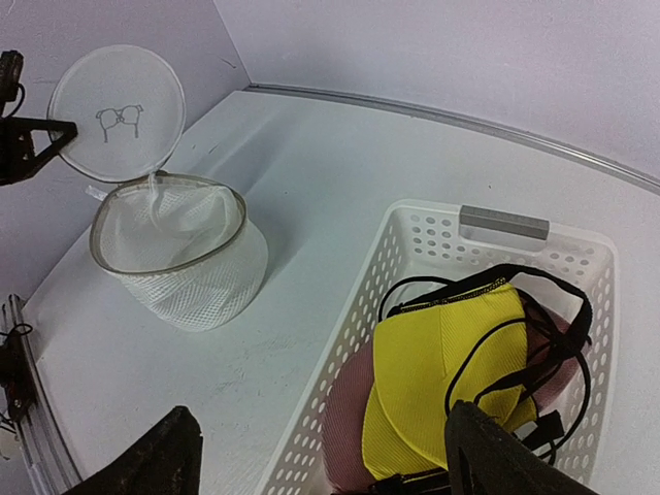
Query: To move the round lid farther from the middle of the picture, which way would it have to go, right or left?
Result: Left.
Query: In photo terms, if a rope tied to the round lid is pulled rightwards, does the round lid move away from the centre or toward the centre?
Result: Toward the centre.
